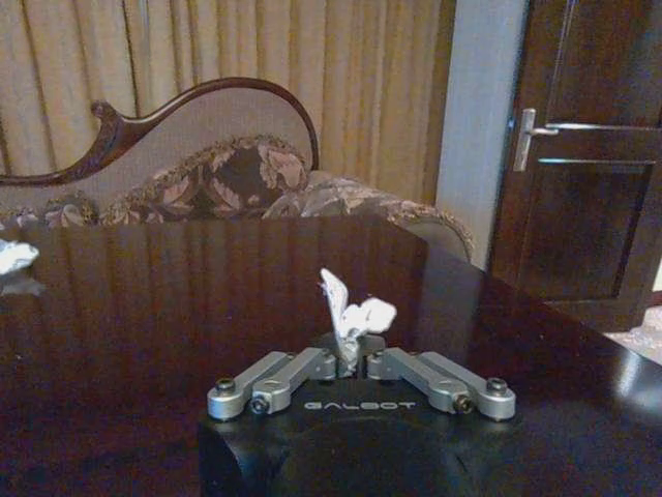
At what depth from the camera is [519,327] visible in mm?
286

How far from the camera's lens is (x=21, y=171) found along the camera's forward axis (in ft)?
6.012

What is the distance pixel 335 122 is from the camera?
2.270m

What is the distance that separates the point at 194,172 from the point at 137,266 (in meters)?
1.051

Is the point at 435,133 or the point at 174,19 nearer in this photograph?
the point at 174,19

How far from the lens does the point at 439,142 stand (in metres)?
2.461

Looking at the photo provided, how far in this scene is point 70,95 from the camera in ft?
5.931

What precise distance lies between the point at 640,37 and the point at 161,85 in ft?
6.515

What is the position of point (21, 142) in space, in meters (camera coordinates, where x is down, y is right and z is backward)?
(-0.485, -1.370, -1.799)

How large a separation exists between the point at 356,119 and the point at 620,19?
1.231 m

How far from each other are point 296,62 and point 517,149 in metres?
1.198

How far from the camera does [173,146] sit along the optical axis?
1476 millimetres

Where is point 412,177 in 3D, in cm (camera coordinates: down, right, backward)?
(-45.3, 52.9, -250.9)

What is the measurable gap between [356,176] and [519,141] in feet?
3.330

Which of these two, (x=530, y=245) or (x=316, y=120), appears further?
(x=316, y=120)

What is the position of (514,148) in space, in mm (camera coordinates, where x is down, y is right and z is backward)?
(-405, 745, -1599)

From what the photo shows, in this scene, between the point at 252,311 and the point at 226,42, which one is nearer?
the point at 252,311

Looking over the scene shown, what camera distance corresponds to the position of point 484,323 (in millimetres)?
287

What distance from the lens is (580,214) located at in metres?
1.700

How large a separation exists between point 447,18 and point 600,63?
102.7cm

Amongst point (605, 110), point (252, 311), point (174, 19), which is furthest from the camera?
point (174, 19)

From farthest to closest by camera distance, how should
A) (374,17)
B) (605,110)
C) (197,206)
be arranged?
(374,17), (605,110), (197,206)

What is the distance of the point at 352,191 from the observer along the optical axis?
1274 millimetres
